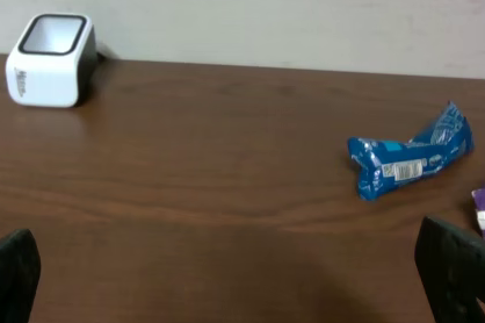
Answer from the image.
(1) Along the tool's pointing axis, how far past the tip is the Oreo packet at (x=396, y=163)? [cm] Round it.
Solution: 24 centimeters
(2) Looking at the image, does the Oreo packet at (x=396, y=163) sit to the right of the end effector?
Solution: yes
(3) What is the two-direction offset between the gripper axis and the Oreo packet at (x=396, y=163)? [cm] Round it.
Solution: right: 17 centimeters, then down: 12 centimeters
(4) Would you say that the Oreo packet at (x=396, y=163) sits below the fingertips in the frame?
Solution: no
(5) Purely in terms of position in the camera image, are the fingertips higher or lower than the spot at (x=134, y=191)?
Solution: lower
